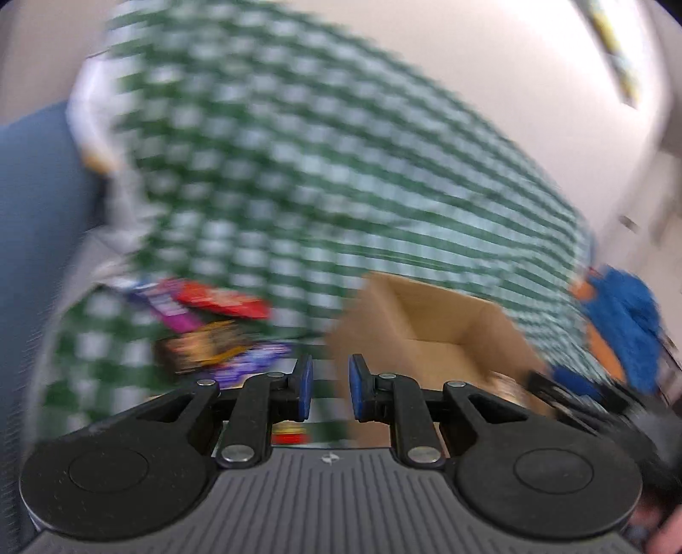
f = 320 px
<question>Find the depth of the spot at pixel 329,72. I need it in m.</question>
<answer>0.472 m</answer>
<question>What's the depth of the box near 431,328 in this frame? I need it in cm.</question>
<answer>46.7 cm</answer>
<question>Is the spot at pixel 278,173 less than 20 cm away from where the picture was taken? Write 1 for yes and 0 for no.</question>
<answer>0</answer>
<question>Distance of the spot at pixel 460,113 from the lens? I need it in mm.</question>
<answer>615 mm</answer>
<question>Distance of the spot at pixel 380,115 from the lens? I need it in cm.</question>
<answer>54.2 cm</answer>
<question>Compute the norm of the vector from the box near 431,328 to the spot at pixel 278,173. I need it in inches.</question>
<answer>13.5 in</answer>
